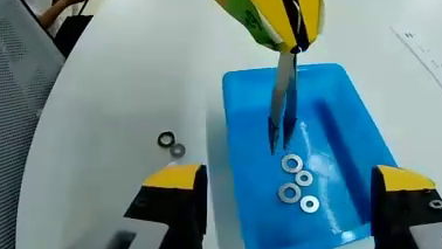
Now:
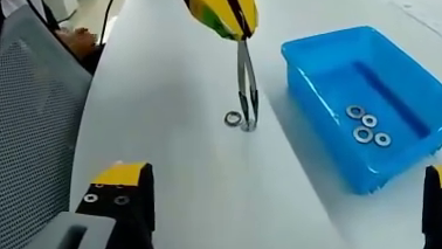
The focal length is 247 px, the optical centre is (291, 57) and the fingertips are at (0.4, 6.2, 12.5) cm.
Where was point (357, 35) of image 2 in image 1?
[322, 73]
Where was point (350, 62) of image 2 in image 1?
[311, 101]
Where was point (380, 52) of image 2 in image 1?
[343, 97]
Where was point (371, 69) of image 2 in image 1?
[332, 114]
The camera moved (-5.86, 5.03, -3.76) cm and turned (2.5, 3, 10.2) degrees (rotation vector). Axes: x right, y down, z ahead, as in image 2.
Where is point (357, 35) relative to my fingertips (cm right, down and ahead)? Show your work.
Match in image 1: (322, 73)
Lens distortion: small
Without the rotation = (322, 73) rotated by (-2.5, -3, -10.2) degrees = (312, 79)
Shift in x = 312 - 357 = -45 px
Pixels from centre = 312 - 291 = 21 px
Depth = (focal length * move right - pixels from centre * move ahead) / shift = (247 * (-5.86) - 21 * (-3.76)) / (-45) = (-1447.42 - (-78.96)) / (-45) = -1368.46 / (-45) = 30.4 cm
Right of the camera: about 8.3 cm
Down from the camera: about -2.8 cm
Offset = (right, down, depth) - fingertips = (8.3, -2.8, 30.4) - (0.4, 6.2, 12.5) = (7.9, -9.0, 17.9) cm
Between the fingers? no
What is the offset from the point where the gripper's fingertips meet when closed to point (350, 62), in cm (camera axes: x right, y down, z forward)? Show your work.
Match in image 1: (311, 101)
Lens distortion: small
Without the rotation = (311, 101) rotated by (-2.5, -3, -10.2) degrees = (307, 109)
Shift in y = 109 - 62 = 47 px
Pixels from centre = 109 - 57 = 52 px
Depth = (focal length * move down - pixels from centre * move ahead) / shift = (247 * 5.03 - 52 * (-3.76)) / 47 = (1242.41 - (-195.52)) / 47 = 1437.93 / 47 = 30.6 cm
Right of the camera = (x - centre x) * depth / focal length = (350 - 291) * 30.6 / 247 = 7.3 cm
Down from the camera = (y - centre y) * depth / focal length = (62 - 57) * 30.6 / 247 = 0.6 cm
Offset = (right, down, depth) - fingertips = (7.3, 0.6, 30.6) - (0.4, 6.2, 12.5) = (6.9, -5.6, 18.1) cm
Between the fingers? no
